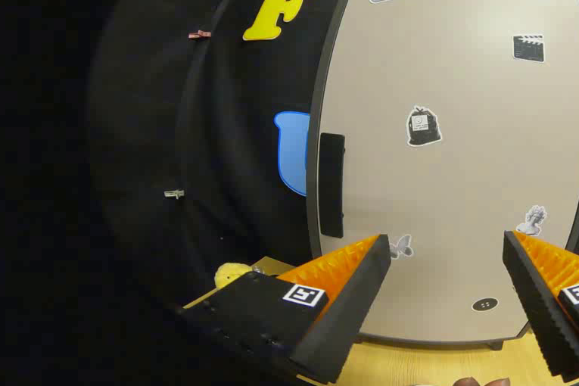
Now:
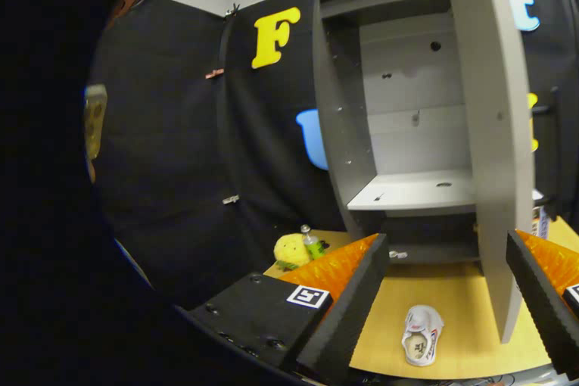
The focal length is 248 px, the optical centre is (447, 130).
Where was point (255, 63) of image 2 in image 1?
[247, 35]
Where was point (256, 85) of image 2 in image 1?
[240, 63]
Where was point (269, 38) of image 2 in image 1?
[275, 8]
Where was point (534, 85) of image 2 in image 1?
hidden
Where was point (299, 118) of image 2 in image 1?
[278, 118]
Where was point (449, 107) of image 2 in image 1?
hidden
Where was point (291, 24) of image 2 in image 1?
out of view
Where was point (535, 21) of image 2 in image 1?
out of view
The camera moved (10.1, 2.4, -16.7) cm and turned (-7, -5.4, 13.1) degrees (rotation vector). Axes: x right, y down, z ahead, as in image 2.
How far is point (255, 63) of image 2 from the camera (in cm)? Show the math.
In image 1: (247, 35)
Lens distortion: too large to triangulate
Depth by eye ≈ 83.3 cm
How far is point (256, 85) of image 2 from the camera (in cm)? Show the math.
In image 1: (240, 63)
Lens distortion: too large to triangulate
Depth by eye ≈ 84.9 cm
